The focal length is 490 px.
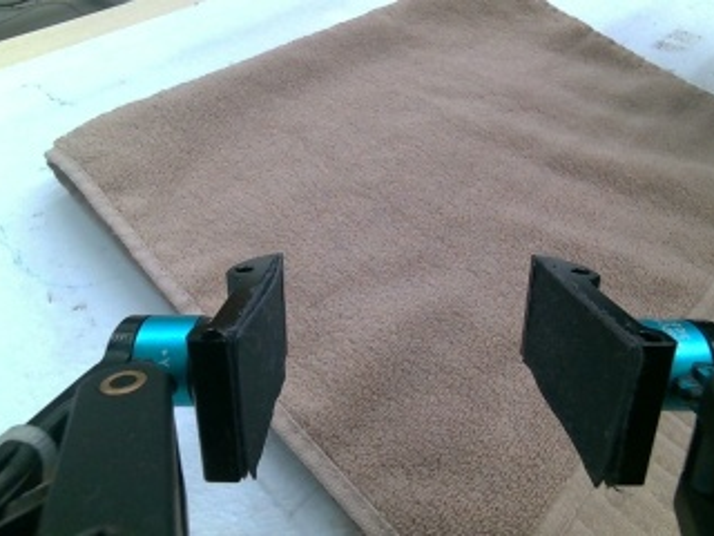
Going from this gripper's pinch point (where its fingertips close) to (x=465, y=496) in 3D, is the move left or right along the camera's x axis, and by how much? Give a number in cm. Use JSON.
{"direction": "right", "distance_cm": 2.7}

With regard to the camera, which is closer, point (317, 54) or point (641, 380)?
point (641, 380)

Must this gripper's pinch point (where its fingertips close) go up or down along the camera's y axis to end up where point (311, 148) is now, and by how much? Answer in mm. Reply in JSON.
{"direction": "up", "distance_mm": 72}

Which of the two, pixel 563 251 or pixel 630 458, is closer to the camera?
pixel 630 458

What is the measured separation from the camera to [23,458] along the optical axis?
0.063 metres

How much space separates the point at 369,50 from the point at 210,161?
13.9 cm

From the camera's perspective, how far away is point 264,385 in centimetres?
8.6

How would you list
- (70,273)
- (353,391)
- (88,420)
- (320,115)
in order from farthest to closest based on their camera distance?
(320,115) → (70,273) → (353,391) → (88,420)

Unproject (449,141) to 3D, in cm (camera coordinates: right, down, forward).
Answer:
(5.3, -7.2, 27.7)

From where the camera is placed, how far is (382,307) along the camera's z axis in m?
0.209

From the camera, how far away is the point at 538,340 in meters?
0.100

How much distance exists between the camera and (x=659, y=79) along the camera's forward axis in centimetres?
32.2

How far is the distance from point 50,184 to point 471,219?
218 mm

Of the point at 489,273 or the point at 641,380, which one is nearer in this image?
the point at 641,380

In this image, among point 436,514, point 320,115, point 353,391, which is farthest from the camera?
point 320,115

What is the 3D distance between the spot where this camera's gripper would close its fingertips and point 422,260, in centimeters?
11.5

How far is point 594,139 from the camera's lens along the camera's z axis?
287 millimetres

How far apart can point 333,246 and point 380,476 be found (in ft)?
0.330

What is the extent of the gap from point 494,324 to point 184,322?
0.153m

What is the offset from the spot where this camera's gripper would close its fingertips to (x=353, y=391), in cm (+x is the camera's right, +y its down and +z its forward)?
(-1.1, 4.0, 7.2)

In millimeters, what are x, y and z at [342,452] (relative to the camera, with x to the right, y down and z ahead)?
(-5, 65, 172)

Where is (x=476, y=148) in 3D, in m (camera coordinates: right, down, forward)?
(0.068, -0.068, 0.276)

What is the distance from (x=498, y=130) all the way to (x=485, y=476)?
19.8 cm

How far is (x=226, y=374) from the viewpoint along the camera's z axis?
7.3 centimetres

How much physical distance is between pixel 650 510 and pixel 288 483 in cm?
12.4

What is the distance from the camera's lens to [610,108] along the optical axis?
30.4 centimetres

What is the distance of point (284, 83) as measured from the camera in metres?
0.286
